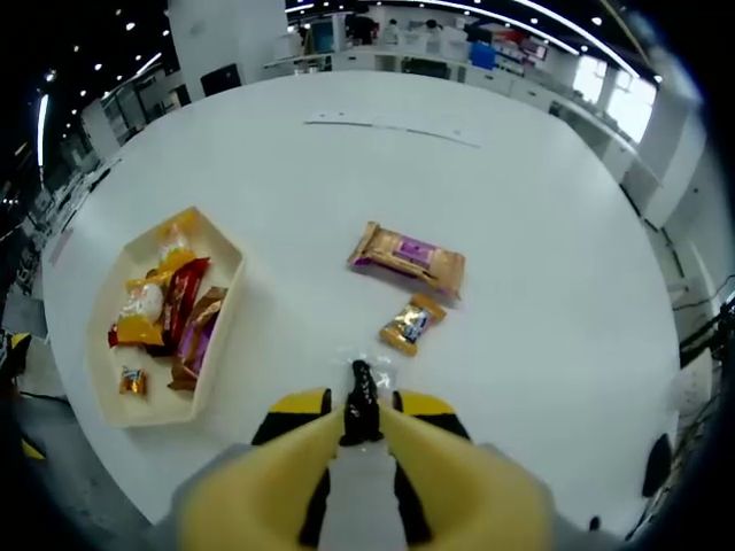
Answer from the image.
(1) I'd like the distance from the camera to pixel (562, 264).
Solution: about 179 mm
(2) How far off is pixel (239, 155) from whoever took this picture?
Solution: about 299 mm
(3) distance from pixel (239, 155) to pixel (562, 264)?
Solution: about 443 mm
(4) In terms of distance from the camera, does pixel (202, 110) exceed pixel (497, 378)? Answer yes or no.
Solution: yes
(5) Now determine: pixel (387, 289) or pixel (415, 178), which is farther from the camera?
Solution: pixel (415, 178)
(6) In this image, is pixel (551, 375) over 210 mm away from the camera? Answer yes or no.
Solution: no
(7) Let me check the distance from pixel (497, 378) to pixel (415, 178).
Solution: about 210 mm
